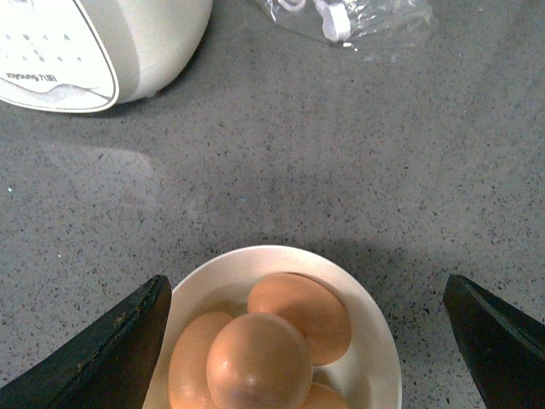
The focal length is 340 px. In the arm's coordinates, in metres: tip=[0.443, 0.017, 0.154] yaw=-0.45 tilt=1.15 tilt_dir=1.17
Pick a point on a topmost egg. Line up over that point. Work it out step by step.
Topmost egg: pixel (257, 362)
Going straight down, the gripper lands at: (303, 328)
Gap right in the picture ~ -0.016 m
Gap up in the picture ~ -0.015 m
Picture right, in the arm's axes = (cos(yaw), sin(yaw)) = (cos(-0.45), sin(-0.45)) = (0.900, -0.435)
Picture up, in the arm's axes = (-sin(yaw), cos(yaw)) = (0.435, 0.900)
Move = gap right * picture right + gap up * picture up = -0.016 * (0.900, -0.435) + (-0.015) * (0.435, 0.900) = (-0.021, -0.007) m
New position = tip + move = (0.443, 0.017) + (-0.021, -0.007) = (0.422, 0.010) m
Length of the move = sqrt((-0.021)**2 + (-0.007)**2) = 0.022 m
Lined up before the move (within 0.02 m)? 0.022 >= 0.02, so no
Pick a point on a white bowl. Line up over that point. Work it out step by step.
White bowl: pixel (375, 324)
Going straight down, the gripper lands at: (303, 328)
Gap right in the picture ~ 0.033 m
Gap up in the picture ~ 0.008 m
Picture right, in the arm's axes = (cos(yaw), sin(yaw)) = (cos(-0.45), sin(-0.45)) = (0.900, -0.435)
Picture up, in the arm's axes = (-sin(yaw), cos(yaw)) = (0.435, 0.900)
Move = gap right * picture right + gap up * picture up = 0.033 * (0.900, -0.435) + 0.008 * (0.435, 0.900) = (0.033, -0.007) m
New position = tip + move = (0.443, 0.017) + (0.033, -0.007) = (0.476, 0.010) m
Length of the move = sqrt(0.033**2 + (-0.007)**2) = 0.034 m
Lined up before the move (within 0.02 m)? 0.034 >= 0.02, so no
